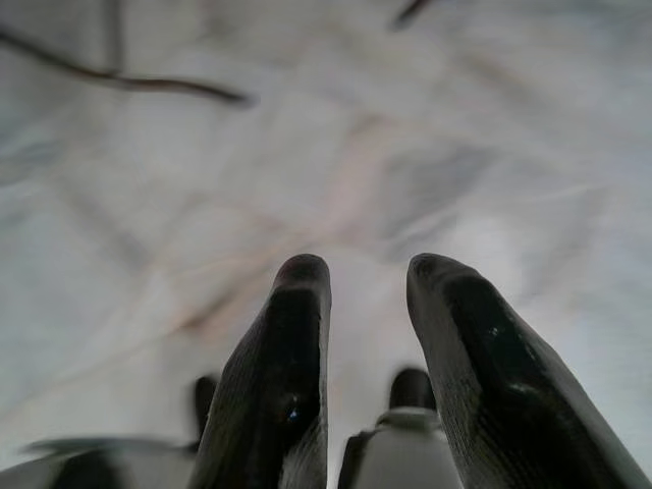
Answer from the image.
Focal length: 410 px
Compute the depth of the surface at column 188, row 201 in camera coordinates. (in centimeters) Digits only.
79.8
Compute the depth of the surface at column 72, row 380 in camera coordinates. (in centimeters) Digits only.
76.6
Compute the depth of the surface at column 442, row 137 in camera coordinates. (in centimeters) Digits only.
79.1
